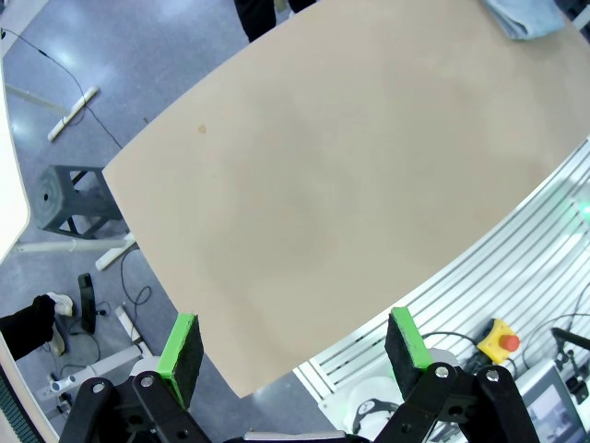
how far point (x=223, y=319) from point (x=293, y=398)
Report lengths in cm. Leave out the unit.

112.0

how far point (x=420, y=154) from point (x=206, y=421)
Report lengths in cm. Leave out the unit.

172.0

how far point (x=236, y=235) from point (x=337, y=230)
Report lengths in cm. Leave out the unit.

19.2

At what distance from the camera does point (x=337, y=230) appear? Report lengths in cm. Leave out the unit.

60.4

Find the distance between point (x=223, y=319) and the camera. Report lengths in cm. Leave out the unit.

63.2

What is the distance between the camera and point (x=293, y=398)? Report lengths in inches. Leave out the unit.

59.9

